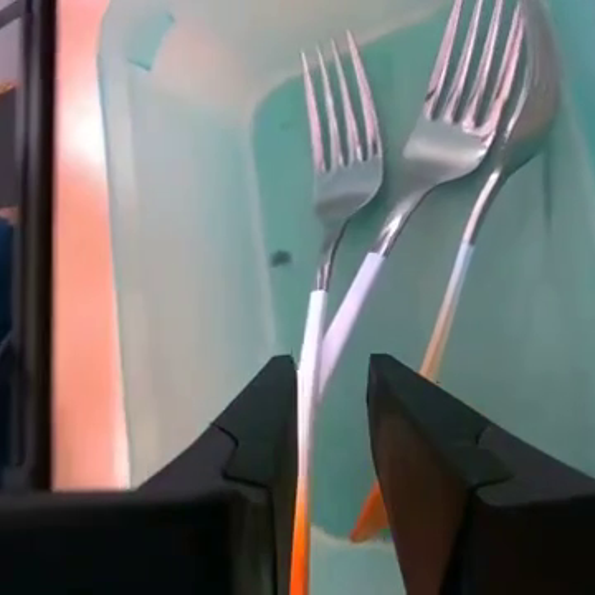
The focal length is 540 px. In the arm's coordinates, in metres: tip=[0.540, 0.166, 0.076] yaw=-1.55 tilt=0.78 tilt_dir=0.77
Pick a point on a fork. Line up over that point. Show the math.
Fork: at (349, 171)
Spot straight below the gripper: (436, 389)
Error right in the picture: about -0.024 m
Error up in the picture: about 0.076 m
Picture right, in the arm's axes = (cos(yaw), sin(yaw)) = (cos(-1.55), sin(-1.55)) = (0.021, -1.000)
Picture up, in the arm's axes = (-sin(yaw), cos(yaw)) = (1.000, 0.021)
Move = error right * picture right + error up * picture up = -0.024 * (0.021, -1.000) + 0.076 * (1.000, 0.021) = (0.075, 0.026) m
New position = tip + move = (0.540, 0.166) + (0.075, 0.026) = (0.615, 0.192) m
Length of the move = sqrt(0.075^2 + 0.026^2) = 0.079 m
Lined up before the move (within 0.02 m)? 0.079 >= 0.02, so no
